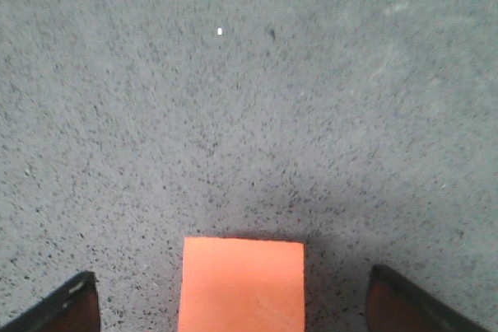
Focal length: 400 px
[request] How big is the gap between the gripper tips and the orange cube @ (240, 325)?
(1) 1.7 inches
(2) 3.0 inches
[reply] (2)
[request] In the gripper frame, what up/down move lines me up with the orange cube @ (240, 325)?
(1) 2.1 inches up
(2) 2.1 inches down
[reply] (2)
